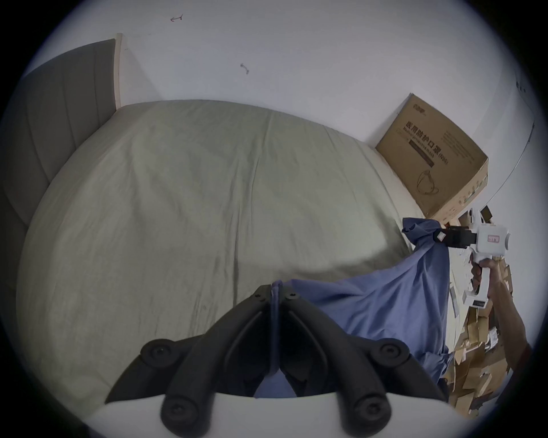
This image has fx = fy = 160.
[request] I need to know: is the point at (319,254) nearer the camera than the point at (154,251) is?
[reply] No
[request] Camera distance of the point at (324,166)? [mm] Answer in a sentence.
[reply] The depth is 440mm.
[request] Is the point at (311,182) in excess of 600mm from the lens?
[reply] No
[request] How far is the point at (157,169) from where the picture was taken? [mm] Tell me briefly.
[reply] Depth: 255mm.
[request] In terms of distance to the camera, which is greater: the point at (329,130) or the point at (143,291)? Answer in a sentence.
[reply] My answer is the point at (329,130).
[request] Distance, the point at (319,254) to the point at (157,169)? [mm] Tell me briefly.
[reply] ~340mm
